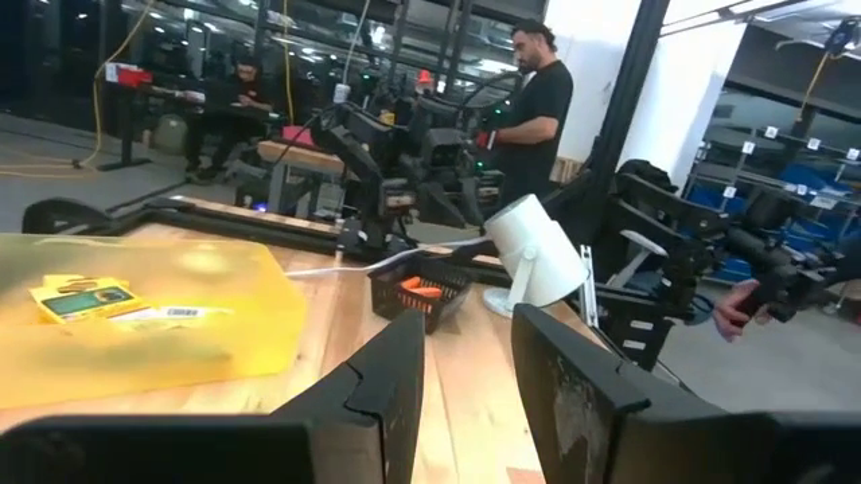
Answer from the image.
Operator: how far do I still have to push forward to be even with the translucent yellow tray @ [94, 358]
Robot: 17.2cm
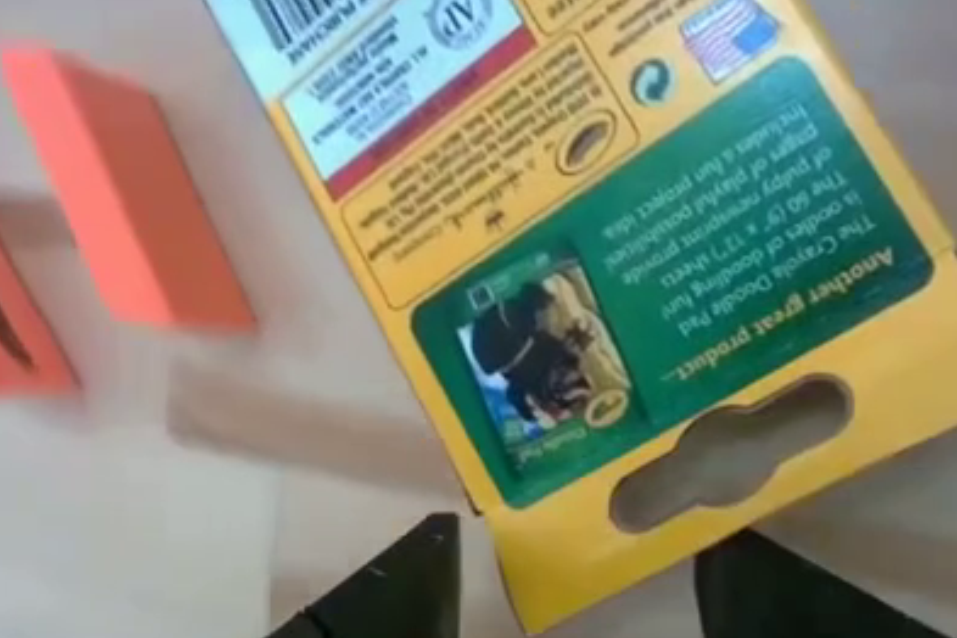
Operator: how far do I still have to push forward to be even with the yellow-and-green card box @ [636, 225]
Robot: 0.8cm
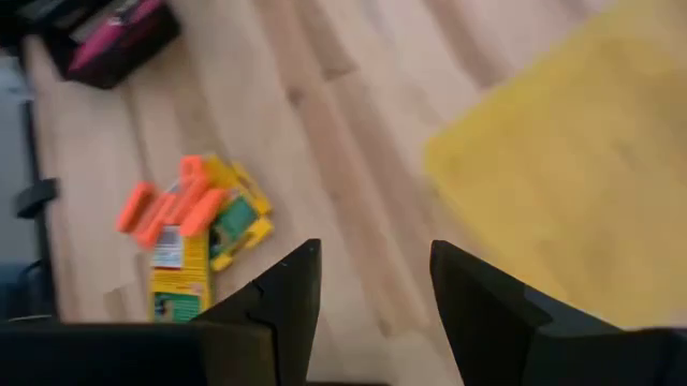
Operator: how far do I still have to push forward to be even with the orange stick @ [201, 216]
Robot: 19.8cm
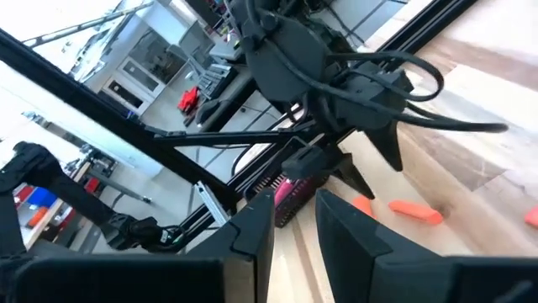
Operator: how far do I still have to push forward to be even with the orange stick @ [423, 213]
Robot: 17.3cm
